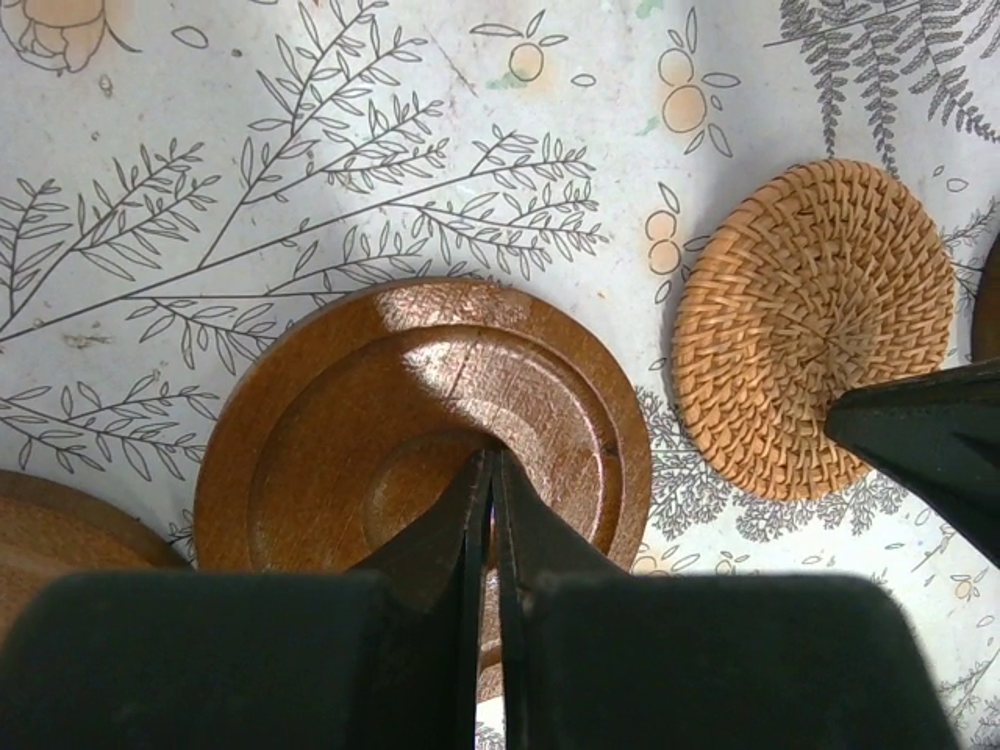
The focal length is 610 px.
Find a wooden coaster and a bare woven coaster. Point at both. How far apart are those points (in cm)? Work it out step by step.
Wooden coaster: at (352, 422), depth ≈ 13.5 cm
Bare woven coaster: at (817, 296), depth ≈ 16.9 cm
Gap in the image plane ≈ 12.6 cm
Depth gap = 16.9 - 13.5 = 3.4 cm
Total distance = √(gap in the image plane² + depth gap²) = √(12.6² + 3.4²) = 13.1 cm
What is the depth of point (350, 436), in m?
0.135
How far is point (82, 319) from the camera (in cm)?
12.1
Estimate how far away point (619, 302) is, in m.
0.157
